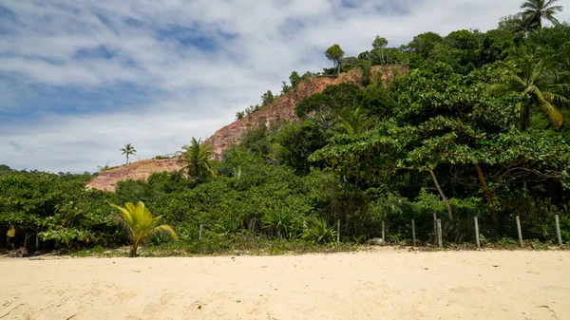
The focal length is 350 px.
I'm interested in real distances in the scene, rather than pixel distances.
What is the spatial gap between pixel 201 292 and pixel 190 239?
8.75 metres

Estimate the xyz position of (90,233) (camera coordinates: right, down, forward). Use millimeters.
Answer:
(-7952, 2994, 14133)

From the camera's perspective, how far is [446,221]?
12.6m

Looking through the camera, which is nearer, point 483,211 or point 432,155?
point 432,155

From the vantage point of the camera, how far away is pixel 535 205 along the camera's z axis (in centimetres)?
1273

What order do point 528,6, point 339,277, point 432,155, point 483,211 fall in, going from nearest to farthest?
point 339,277 → point 432,155 → point 483,211 → point 528,6

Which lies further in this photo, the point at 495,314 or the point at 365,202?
the point at 365,202

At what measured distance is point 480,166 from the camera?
12992 mm

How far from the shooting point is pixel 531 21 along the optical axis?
124 ft

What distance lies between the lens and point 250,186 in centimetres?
2191

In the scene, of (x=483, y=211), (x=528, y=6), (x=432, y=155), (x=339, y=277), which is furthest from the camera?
(x=528, y=6)

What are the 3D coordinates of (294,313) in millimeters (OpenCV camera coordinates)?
(160, 2474, 5551)

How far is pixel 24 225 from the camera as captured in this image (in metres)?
13.6

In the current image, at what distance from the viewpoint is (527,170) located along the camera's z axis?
11727 millimetres

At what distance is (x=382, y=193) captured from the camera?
781 inches

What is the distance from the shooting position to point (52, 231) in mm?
13250

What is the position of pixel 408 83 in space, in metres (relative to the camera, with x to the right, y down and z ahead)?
(4.86, -3.04, 13.65)

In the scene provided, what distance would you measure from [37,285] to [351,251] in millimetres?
8939

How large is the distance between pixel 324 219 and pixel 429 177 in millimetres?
9524

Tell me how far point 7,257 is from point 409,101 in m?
16.4

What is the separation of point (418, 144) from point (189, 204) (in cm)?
1287

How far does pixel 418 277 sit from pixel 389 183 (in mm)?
14160

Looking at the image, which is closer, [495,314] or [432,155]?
[495,314]
